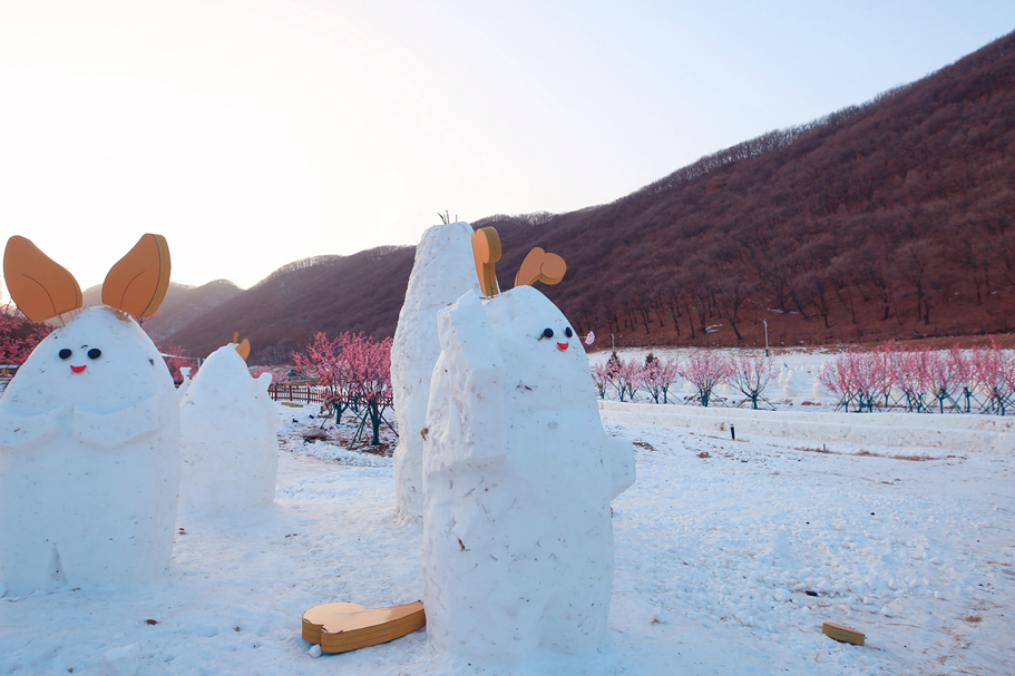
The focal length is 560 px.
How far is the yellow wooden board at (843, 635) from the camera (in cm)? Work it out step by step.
Opposite edges: (821, 628), (865, 639)
Physical size ≈ 32.5 cm
Size in the image = √((865 - 821)² + (639 - 628)²) = 45 px
Distance = focal length · physical size / size in the image = 560 · 32.5 / 45 = 404.4 cm
